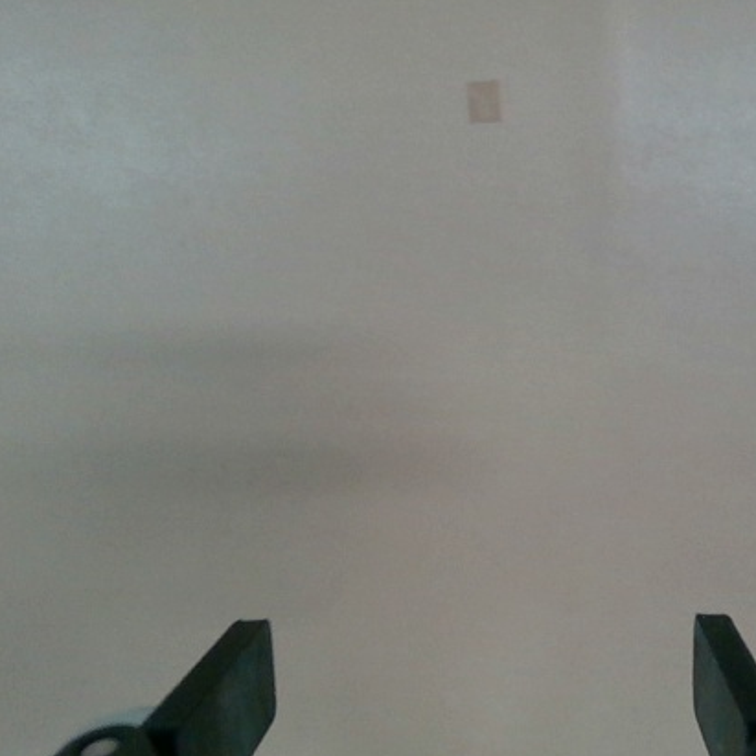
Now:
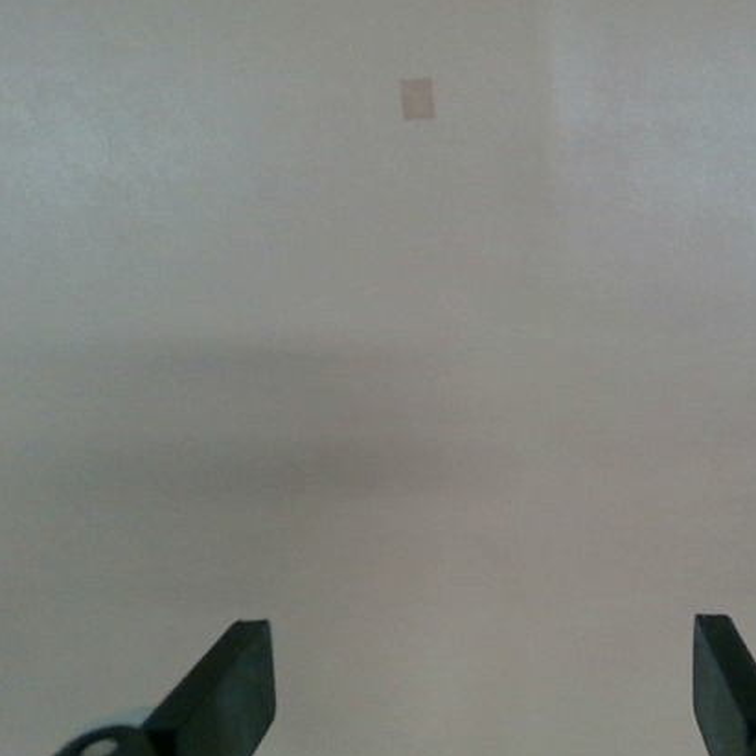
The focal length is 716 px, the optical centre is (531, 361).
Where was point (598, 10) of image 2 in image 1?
[669, 12]
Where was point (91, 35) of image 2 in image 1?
[151, 37]
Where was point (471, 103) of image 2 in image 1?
[539, 107]
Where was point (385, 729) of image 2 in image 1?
[442, 738]
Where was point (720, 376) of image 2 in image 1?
out of view
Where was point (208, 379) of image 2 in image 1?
[267, 387]
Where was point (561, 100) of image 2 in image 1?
[630, 103]
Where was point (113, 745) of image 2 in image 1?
on the gripper
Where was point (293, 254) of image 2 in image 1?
[355, 260]
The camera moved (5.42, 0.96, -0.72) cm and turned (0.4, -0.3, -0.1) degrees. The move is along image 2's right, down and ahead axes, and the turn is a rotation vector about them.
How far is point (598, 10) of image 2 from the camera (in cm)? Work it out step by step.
In image 1: (669, 12)
Lens distortion: small
With the camera's turn undone = (669, 12) rotated by (-0.4, 0.3, 0.1) degrees = (673, 18)
Disparity in x = 673 - 598 = 75 px
Pixels from centre = 673 - 531 = 142 px
Depth = (focal length · move right - pixels from centre · move ahead) / disparity = (716 · 5.42 - 142 · (-0.72)) / 75 = (3880.72 - (-102.24)) / 75 = 3982.96 / 75 = 53.1 cm
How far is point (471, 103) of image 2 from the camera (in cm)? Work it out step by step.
In image 1: (539, 107)
Lens distortion: small
With the camera's turn undone = (539, 107) rotated by (-0.4, 0.3, 0.1) degrees = (543, 113)
Disparity in x = 543 - 471 = 72 px
Pixels from centre = 543 - 531 = 12 px
Depth = (focal length · move right - pixels from centre · move ahead) / disparity = (716 · 5.42 - 12 · (-0.72)) / 72 = (3880.72 - (-8.64)) / 72 = 3889.36 / 72 = 54.0 cm
